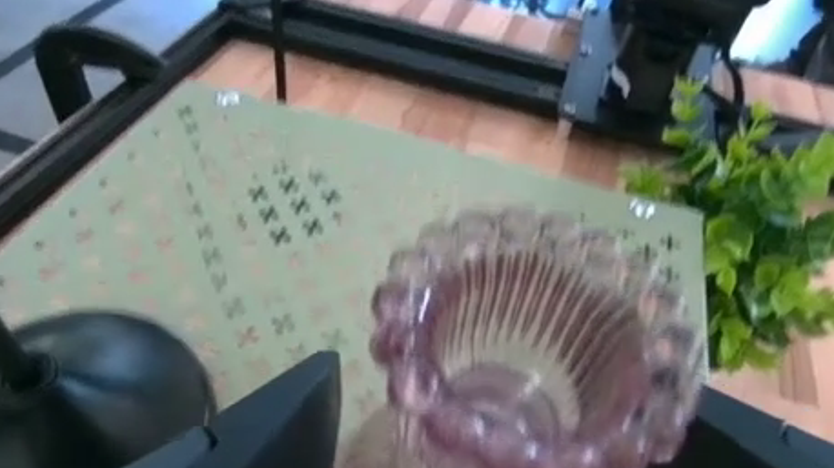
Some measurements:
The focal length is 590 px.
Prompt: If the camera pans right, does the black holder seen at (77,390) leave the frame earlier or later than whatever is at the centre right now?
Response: Earlier

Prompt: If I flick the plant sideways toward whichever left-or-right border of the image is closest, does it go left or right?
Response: Right

